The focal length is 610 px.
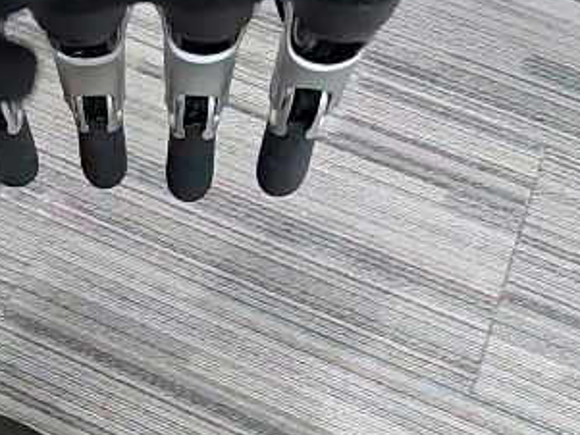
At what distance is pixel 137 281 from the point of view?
0.59 metres

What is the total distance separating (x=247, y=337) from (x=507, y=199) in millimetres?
320

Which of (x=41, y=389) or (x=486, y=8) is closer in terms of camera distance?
(x=41, y=389)

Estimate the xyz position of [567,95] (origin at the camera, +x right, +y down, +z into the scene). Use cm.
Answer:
(29.5, -12.6, 79.6)

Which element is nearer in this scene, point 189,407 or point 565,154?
point 189,407

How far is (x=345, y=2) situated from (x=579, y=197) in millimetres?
713

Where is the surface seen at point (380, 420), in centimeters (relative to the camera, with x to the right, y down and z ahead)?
(8.7, 19.5, 59.2)

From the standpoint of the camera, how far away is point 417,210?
699mm

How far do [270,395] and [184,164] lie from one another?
436 millimetres

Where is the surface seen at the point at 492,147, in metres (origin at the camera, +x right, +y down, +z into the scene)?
(0.210, -0.069, 0.749)

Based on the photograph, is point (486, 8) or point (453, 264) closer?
point (453, 264)

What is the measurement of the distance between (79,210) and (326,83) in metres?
0.52

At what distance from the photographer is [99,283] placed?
0.58 metres

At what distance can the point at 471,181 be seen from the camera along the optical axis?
72.7cm

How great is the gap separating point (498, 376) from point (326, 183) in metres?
0.26

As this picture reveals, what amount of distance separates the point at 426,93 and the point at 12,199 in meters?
0.47

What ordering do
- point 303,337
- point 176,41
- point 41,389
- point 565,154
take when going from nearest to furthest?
point 176,41 → point 41,389 → point 303,337 → point 565,154

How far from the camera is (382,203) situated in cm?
69.5

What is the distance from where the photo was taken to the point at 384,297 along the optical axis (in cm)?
64.9

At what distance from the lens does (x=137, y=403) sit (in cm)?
54.0

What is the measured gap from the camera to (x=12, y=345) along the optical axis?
1.749ft

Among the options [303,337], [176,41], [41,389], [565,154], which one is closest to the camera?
[176,41]

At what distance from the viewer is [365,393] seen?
1.969 ft
